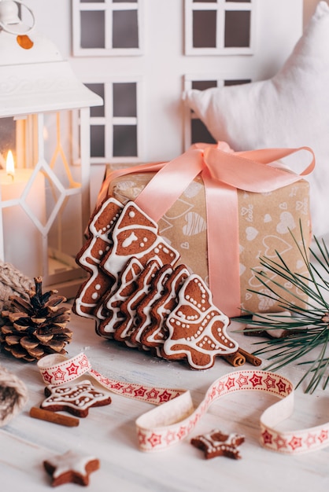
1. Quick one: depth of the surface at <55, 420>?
around 32.1 inches
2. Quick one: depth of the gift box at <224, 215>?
around 38.6 inches
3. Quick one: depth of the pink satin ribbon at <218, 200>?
around 38.5 inches
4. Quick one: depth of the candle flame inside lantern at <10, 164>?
around 39.0 inches
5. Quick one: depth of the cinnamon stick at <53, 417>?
around 32.2 inches
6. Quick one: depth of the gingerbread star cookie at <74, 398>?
around 32.9 inches
